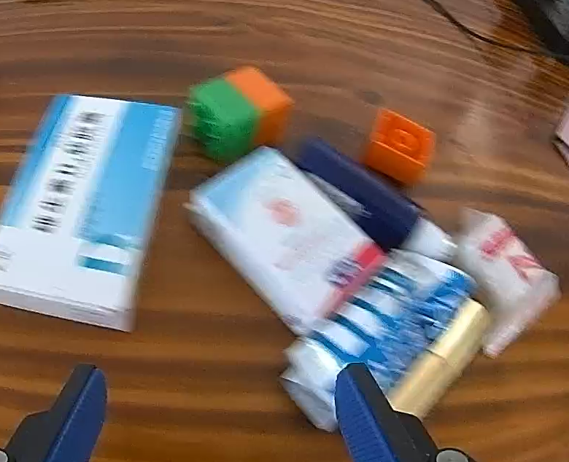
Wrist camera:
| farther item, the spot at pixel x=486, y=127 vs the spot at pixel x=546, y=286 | spot at pixel x=486, y=127 |
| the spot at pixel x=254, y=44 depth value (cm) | 28.9 |
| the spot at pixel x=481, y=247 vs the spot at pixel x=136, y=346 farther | spot at pixel x=481, y=247 |
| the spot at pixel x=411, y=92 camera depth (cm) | 30.1 |
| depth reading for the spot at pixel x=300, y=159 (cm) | 21.0 |
